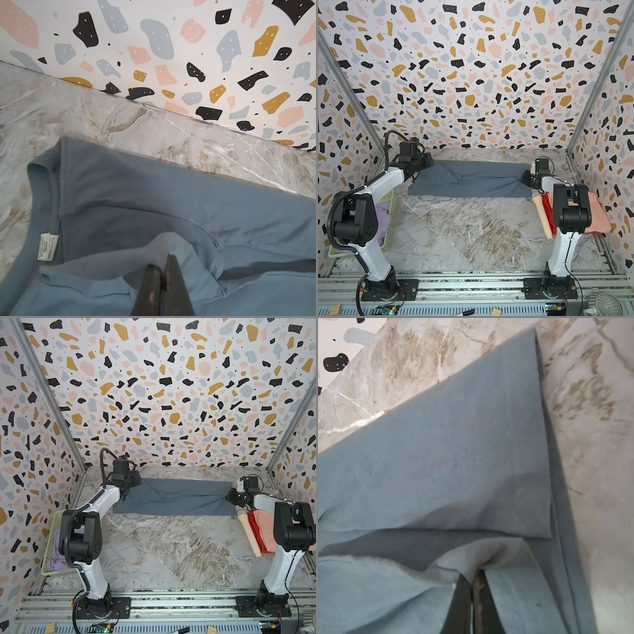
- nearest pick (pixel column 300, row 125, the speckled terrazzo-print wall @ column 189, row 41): The speckled terrazzo-print wall @ column 189, row 41.
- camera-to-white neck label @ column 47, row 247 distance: 0.205 m.
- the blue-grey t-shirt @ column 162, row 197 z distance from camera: 0.272 m.
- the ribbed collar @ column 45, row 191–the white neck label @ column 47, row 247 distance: 0.062 m.
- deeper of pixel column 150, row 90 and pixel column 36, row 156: Pixel column 150, row 90.
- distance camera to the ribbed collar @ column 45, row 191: 0.227 m.
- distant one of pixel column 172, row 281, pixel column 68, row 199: Pixel column 68, row 199.
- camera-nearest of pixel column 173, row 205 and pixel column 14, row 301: Pixel column 14, row 301.
